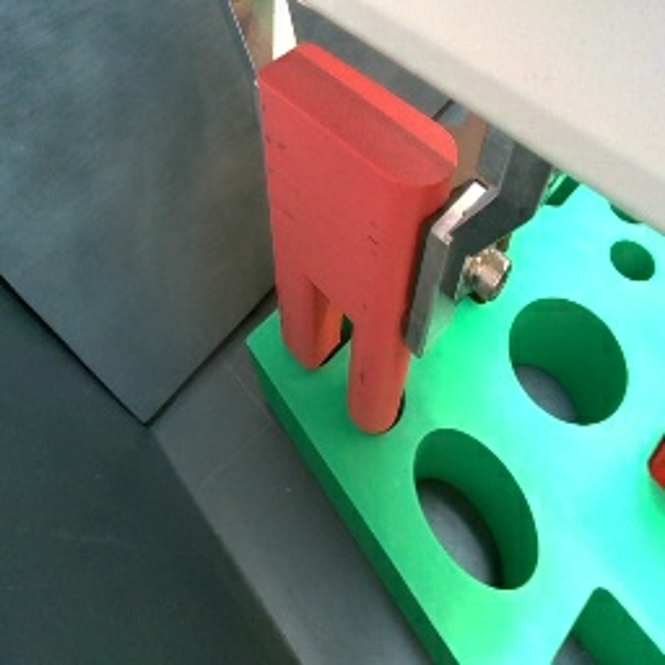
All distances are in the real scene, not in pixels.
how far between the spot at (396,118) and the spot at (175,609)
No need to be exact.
148 mm.
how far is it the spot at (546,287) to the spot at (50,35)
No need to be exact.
276 mm.
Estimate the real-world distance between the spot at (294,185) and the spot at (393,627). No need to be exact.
158 mm.
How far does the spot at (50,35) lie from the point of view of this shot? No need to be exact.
211 mm.
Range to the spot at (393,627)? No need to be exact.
192 mm.
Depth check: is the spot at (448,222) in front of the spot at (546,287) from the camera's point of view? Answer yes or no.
Yes.
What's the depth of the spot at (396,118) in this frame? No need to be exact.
116 mm.
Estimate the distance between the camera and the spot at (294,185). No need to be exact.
138 mm.
